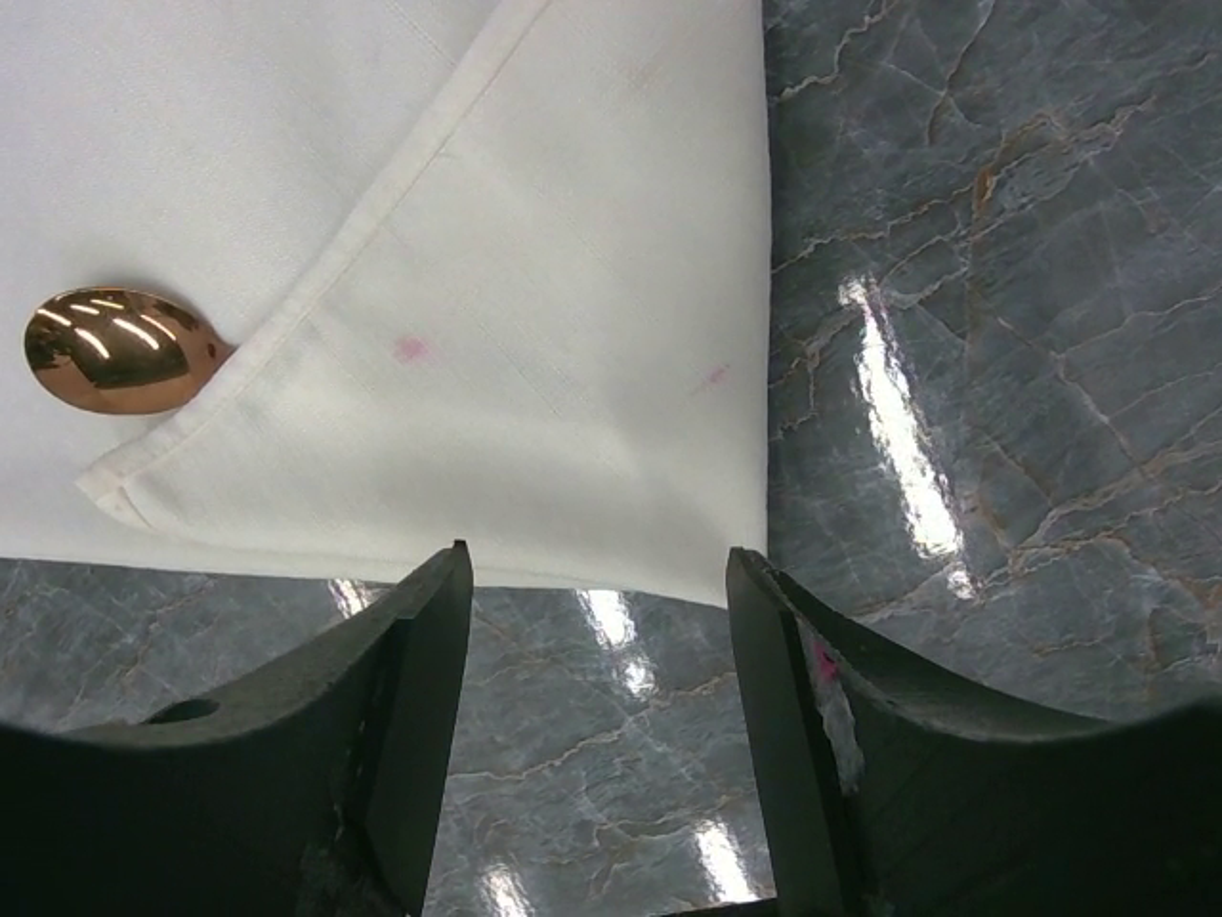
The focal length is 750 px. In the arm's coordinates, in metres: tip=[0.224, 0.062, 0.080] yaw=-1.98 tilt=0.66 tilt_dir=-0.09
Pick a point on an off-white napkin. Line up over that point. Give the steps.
Off-white napkin: pixel (510, 363)
Going straight down, the gripper lands at: (654, 479)
Gap right in the picture ≈ -0.042 m
Gap up in the picture ≈ 0.032 m
Picture right, in the arm's axes = (cos(yaw), sin(yaw)) = (cos(-1.98), sin(-1.98)) = (-0.398, -0.917)
Picture up, in the arm's axes = (-sin(yaw), cos(yaw)) = (0.917, -0.398)
Move = gap right × picture right + gap up × picture up = -0.042 × (-0.398, -0.917) + 0.032 × (0.917, -0.398) = (0.046, 0.026) m
New position = tip + move = (0.224, 0.062) + (0.046, 0.026) = (0.270, 0.088) m
Length of the move = √(0.046² + 0.026²) = 0.053 m
Already lined up (within 0.02 m)? 0.053 ≥ 0.02, so no
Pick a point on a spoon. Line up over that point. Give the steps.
Spoon: pixel (107, 348)
Going straight down, the gripper lands at: (654, 479)
Gap right in the picture ≈ -0.165 m
Gap up in the picture ≈ 0.036 m
Picture right, in the arm's axes = (cos(yaw), sin(yaw)) = (cos(-1.98), sin(-1.98)) = (-0.398, -0.917)
Picture up, in the arm's axes = (-sin(yaw), cos(yaw)) = (0.917, -0.398)
Move = gap right × picture right + gap up × picture up = -0.165 × (-0.398, -0.917) + 0.036 × (0.917, -0.398) = (0.099, 0.137) m
New position = tip + move = (0.224, 0.062) + (0.099, 0.137) = (0.323, 0.199) m
Length of the move = √(0.099² + 0.137²) = 0.169 m
Already lined up (within 0.02 m)? 0.169 ≥ 0.02, so no
